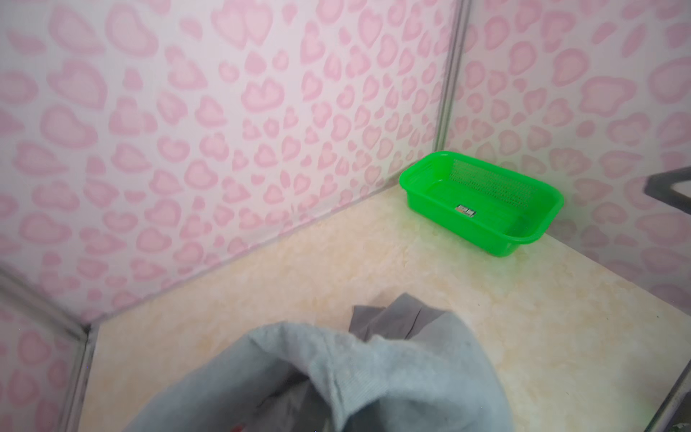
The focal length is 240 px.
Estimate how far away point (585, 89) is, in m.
0.54
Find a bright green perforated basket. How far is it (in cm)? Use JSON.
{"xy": [482, 202], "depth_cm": 76.6}
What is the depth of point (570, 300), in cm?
52.0
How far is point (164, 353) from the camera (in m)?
0.52
